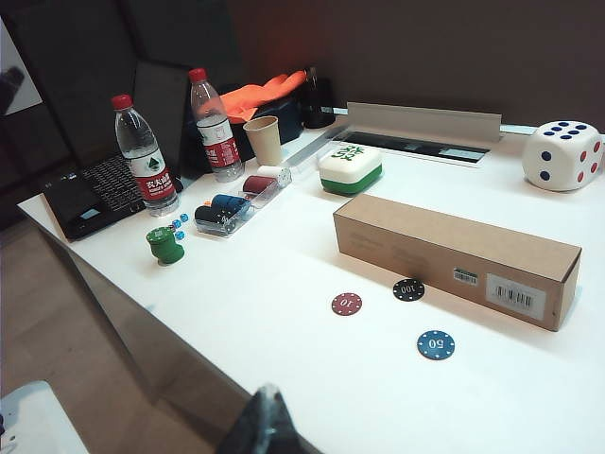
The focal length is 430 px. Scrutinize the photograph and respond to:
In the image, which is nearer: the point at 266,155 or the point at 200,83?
the point at 200,83

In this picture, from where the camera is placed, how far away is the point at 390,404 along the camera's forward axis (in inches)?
16.32

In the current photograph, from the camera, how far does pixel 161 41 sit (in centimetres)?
302.0

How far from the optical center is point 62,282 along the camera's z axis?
2.062 metres

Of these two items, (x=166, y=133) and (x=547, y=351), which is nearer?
(x=547, y=351)

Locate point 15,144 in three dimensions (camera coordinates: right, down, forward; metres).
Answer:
(-1.718, -0.478, 2.533)

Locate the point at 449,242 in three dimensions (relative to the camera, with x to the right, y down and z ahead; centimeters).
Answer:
(16.3, 1.9, 49.5)

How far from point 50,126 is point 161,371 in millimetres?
1947

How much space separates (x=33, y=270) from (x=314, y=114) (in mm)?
1893

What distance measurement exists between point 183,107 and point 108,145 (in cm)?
226.6

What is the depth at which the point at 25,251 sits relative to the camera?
7.896 feet

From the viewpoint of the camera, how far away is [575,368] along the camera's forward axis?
409 mm

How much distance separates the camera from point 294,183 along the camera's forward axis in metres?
0.849

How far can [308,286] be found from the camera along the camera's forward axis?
0.582 metres

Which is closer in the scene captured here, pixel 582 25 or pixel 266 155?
pixel 582 25

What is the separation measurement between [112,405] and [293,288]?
1116 millimetres

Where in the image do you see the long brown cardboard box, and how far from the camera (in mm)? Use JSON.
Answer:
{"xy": [454, 256], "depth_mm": 488}

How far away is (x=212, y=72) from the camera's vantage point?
3.364 m

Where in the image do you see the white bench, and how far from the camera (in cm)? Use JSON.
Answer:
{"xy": [285, 313], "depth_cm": 54.7}
